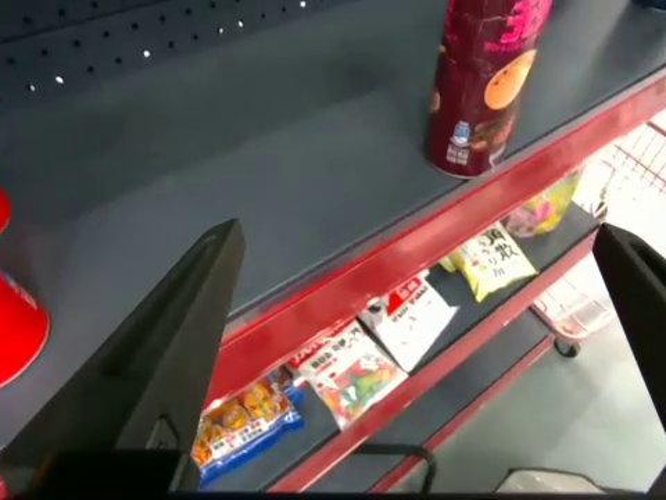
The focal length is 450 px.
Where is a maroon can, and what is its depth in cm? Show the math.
Position in the image: (480, 84)
Endpoints: (434, 75), (520, 91)
Size in pixels = √((520 − 434)² + (91 − 75)²) = 87 px
Real size ≈ 6.2 cm
Distance = focal length × real size / size in pixels = 450 × 6.2 / 87 = 32.1 cm
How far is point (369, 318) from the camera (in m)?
0.707
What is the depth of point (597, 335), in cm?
141.5
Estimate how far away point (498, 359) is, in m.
1.161
